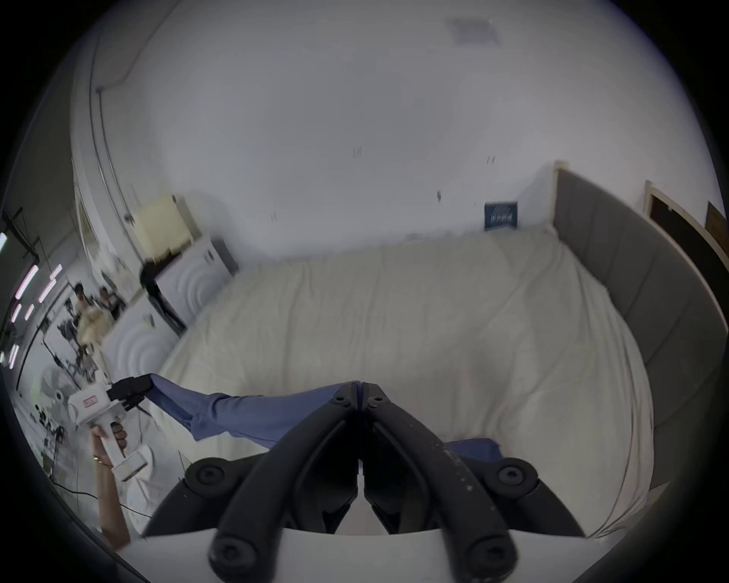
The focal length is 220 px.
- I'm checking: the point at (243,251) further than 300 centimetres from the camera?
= no
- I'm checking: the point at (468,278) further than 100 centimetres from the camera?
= no
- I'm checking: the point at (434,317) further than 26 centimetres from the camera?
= yes
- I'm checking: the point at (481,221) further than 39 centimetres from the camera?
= yes
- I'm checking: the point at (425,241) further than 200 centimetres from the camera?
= no
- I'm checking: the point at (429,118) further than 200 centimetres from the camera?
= no
